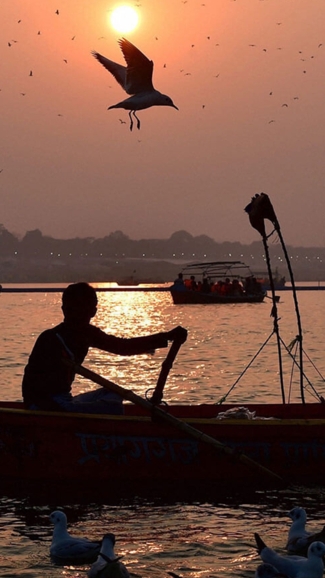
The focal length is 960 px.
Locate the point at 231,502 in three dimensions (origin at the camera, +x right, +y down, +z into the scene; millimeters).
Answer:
(817, 2518, 11355)

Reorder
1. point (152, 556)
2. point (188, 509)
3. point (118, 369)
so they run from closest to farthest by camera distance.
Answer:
point (152, 556), point (188, 509), point (118, 369)

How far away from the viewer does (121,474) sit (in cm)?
1170

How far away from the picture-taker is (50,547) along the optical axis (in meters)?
9.12

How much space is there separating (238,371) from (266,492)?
20741 mm

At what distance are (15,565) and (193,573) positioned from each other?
1.66m

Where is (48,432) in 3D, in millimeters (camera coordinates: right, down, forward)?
(-1363, 1724, 11508)

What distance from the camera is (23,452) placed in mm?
11722

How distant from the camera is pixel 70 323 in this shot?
10.8m

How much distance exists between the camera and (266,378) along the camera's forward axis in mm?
30474

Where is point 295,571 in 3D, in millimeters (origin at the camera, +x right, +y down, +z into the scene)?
(1173, 2488, 8521)

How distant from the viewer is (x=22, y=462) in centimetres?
1179

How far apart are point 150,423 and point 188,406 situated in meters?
2.51

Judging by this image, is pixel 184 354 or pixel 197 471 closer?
pixel 197 471

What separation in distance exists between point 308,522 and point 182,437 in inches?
71.1

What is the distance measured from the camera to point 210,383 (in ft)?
92.0

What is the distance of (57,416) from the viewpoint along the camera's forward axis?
1139 centimetres

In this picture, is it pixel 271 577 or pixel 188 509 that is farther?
pixel 188 509

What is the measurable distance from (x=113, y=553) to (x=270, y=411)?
590 cm

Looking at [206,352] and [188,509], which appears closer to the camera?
[188,509]

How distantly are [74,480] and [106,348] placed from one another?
210 cm

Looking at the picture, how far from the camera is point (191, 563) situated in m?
9.07

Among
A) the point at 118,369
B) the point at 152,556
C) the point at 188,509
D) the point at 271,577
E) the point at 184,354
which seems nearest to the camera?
the point at 271,577
